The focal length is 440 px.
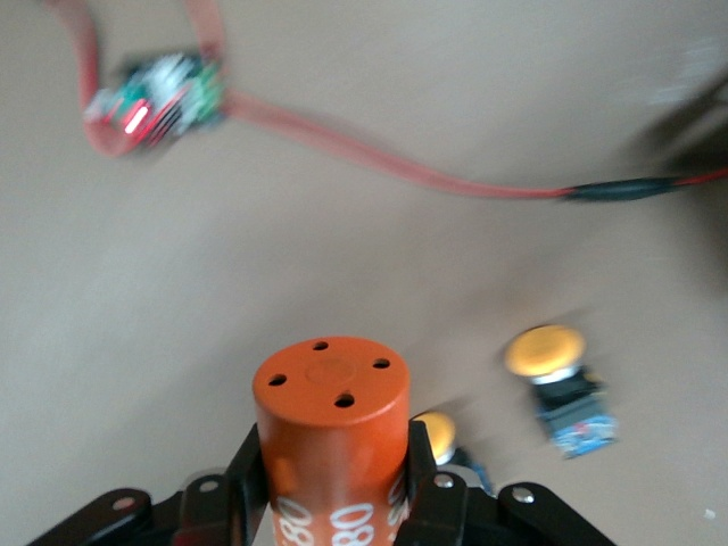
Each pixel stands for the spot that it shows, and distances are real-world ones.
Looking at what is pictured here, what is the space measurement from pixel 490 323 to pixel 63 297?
261mm

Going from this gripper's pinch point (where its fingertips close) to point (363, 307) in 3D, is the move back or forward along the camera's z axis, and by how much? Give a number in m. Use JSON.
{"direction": "forward", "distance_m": 0.103}

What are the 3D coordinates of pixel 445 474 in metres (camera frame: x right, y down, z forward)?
(0.021, 0.053, 0.117)

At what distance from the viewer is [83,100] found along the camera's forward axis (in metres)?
0.228

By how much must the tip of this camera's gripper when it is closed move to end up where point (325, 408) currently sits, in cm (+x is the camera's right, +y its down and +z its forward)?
(-0.1, -2.8, -4.8)

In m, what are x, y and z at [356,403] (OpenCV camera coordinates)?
(-0.003, 0.033, 0.118)

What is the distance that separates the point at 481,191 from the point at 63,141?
22.9 cm

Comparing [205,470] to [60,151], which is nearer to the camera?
[60,151]

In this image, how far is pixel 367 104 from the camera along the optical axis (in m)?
0.229

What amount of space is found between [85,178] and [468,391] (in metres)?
0.260

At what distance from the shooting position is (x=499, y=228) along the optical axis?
25.0cm

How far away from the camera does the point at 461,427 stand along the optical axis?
0.968 ft

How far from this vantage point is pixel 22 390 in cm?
28.7

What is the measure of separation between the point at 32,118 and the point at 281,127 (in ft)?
0.433

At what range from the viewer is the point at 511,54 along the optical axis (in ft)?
0.725

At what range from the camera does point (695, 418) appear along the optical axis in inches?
11.46

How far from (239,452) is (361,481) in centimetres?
4.2

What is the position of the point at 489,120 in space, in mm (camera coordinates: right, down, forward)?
(64, -83, 232)

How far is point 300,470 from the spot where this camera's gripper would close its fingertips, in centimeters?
4.8

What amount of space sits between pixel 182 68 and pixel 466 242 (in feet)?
0.572

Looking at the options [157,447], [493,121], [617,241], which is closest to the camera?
[493,121]

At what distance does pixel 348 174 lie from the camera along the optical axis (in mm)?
241

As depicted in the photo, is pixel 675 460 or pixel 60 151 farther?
pixel 675 460

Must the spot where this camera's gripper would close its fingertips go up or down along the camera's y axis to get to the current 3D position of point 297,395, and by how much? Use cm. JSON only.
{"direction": "up", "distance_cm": 3.0}

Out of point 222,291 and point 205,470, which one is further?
point 205,470

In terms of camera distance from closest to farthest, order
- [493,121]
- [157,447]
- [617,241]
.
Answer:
[493,121]
[617,241]
[157,447]

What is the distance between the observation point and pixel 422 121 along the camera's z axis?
0.232 metres
